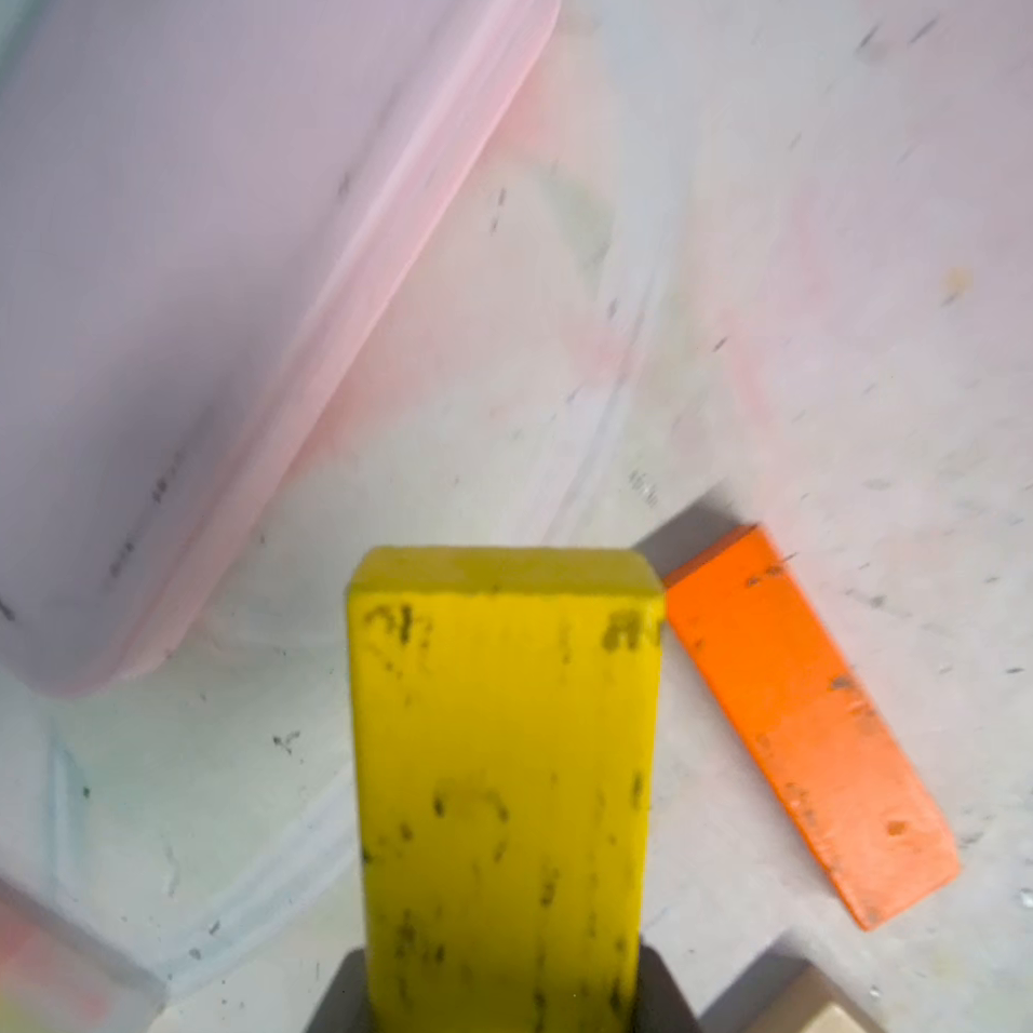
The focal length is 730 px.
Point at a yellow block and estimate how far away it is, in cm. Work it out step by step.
Location: (505, 805)
Edges: (360, 848), (646, 848)
Apparent span = 646 - 360 = 286 px
True span ≈ 2.9 cm
Distance = focal length * true span / apparent span = 730 * 2.9 / 286 = 7.4 cm
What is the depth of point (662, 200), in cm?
16.8
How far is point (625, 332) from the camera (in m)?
0.17
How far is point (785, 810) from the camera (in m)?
0.18
